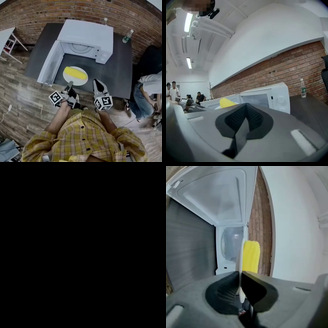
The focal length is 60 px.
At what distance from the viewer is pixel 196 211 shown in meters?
0.16

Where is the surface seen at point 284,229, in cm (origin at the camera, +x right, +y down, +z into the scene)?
(56.6, -25.3, 76.7)

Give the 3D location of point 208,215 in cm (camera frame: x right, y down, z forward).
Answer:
(-18.2, -15.0, 21.6)

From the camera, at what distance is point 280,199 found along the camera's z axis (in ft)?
2.32

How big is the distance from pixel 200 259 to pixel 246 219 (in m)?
0.33

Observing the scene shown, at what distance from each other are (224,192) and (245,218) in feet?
0.58

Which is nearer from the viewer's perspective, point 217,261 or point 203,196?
point 203,196

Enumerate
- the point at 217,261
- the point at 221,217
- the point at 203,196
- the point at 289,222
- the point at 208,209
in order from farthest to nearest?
the point at 289,222, the point at 217,261, the point at 221,217, the point at 208,209, the point at 203,196

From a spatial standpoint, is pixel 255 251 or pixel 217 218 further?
pixel 217 218

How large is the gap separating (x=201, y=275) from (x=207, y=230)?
26.6 centimetres

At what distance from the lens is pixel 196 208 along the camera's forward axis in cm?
14.6

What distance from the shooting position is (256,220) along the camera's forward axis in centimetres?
85.8

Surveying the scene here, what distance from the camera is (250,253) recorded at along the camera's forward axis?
0.469 ft

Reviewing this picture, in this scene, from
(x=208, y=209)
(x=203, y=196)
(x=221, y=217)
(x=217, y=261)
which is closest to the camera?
(x=203, y=196)

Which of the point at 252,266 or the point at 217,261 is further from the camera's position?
the point at 217,261

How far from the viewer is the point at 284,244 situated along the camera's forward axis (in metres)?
0.79

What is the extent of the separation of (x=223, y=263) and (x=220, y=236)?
205 millimetres

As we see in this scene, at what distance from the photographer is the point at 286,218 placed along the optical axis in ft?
2.46

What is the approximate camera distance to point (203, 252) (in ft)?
0.89

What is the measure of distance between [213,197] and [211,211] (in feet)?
0.28

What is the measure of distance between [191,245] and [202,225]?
127 millimetres

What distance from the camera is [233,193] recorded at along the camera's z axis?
0.12 metres

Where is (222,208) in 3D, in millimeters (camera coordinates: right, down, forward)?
(-90, -151, 183)
